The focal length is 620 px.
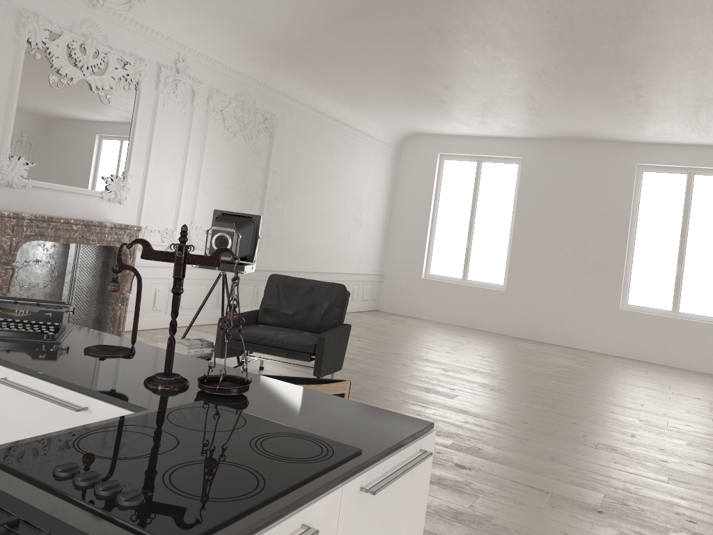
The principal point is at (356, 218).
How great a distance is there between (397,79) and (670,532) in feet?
22.3

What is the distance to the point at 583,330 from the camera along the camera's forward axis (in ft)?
36.7

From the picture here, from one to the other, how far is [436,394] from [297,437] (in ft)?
15.7

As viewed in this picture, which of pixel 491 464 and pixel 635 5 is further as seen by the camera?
pixel 635 5

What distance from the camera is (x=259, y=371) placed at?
6.02 metres

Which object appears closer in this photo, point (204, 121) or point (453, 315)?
point (204, 121)

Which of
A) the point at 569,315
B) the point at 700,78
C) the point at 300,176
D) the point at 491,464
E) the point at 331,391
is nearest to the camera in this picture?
the point at 331,391

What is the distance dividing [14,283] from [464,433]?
4.46 metres

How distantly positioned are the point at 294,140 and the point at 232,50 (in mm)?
2025

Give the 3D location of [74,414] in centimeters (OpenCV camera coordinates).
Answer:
(-78, 55, 172)

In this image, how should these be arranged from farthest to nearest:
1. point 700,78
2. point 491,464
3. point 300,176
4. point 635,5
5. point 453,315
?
point 453,315 → point 300,176 → point 700,78 → point 635,5 → point 491,464

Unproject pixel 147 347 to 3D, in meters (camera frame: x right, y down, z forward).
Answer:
(-0.79, 0.49, 2.33)

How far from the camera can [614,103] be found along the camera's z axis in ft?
28.7

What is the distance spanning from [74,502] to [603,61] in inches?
286

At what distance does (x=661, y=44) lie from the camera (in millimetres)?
6354

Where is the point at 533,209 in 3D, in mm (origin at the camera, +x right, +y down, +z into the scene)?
(3392, -171, 11827)

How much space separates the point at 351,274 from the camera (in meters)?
11.8

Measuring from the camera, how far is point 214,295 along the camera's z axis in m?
8.42

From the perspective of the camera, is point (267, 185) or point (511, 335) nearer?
point (267, 185)

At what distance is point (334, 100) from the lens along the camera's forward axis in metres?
10.4

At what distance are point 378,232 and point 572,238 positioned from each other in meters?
3.80

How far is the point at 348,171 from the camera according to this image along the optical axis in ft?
37.3

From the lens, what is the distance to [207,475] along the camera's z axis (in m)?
1.21
